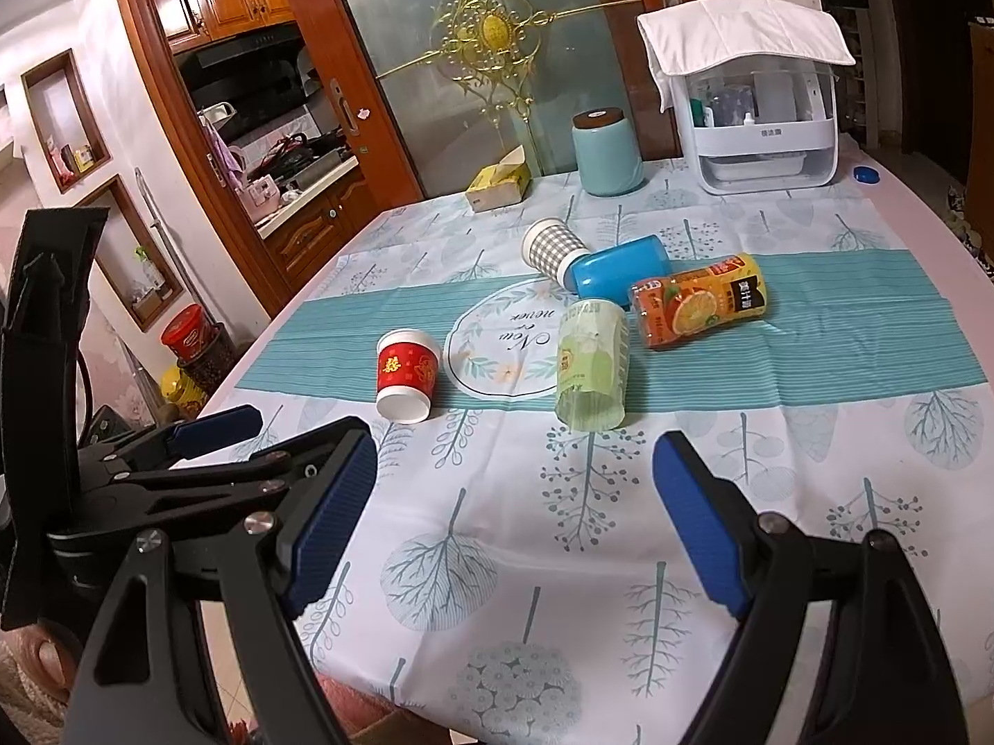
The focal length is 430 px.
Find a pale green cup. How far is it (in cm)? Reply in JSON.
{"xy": [592, 361], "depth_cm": 32.8}
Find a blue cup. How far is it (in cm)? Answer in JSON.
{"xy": [607, 273], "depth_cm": 42.7}
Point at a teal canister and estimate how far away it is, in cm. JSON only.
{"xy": [607, 155], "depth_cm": 63.8}
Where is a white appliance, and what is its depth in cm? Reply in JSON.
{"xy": [742, 70], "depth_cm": 46.2}
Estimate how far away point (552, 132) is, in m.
0.836
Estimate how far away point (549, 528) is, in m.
0.285
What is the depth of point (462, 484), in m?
0.339
